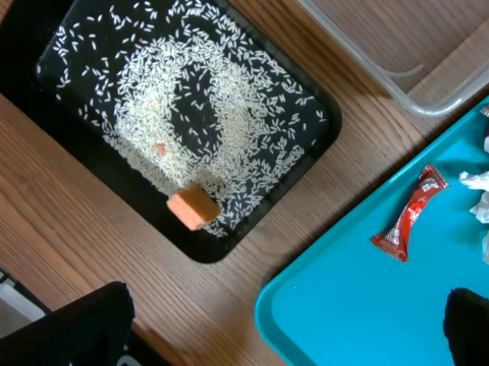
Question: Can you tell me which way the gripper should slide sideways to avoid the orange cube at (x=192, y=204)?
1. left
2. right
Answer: 2.

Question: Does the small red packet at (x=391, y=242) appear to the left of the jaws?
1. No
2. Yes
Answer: 1.

